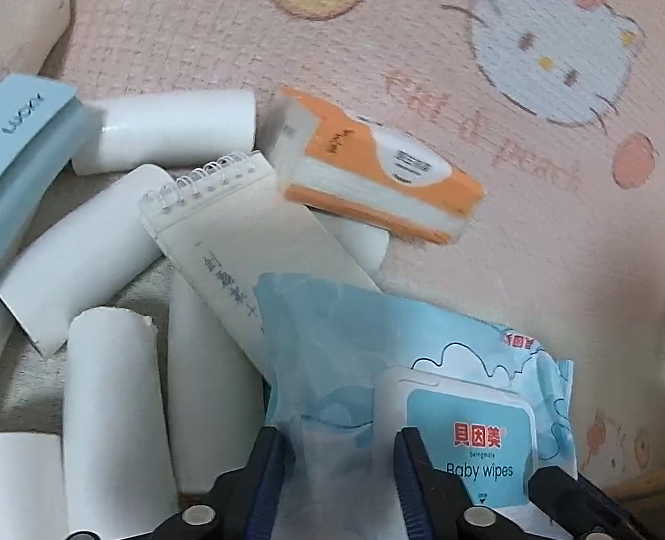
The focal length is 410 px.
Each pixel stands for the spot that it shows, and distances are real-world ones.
- measured distance pixel (449, 233) to pixel (30, 327): 21.6 cm
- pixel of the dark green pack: dark green pack not visible
- pixel (214, 190) depth from viewpoint: 17.8 cm
- pixel (252, 118) or the notepad at (248, 233) farther away: pixel (252, 118)
- the orange tissue pack at (381, 173) z-depth: 18.9 cm
